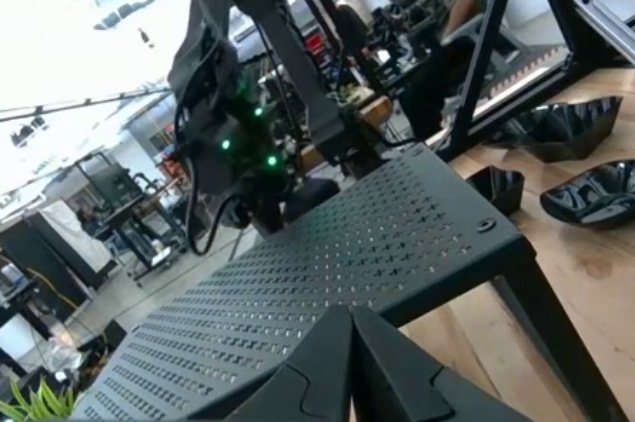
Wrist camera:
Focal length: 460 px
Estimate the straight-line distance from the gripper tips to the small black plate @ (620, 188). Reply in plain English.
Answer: 36 centimeters away.
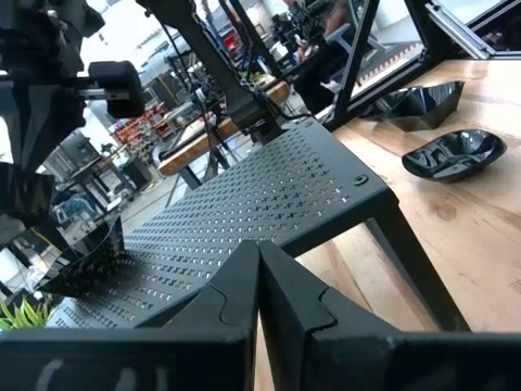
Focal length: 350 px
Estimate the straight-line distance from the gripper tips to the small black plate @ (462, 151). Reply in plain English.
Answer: 36 centimeters away.
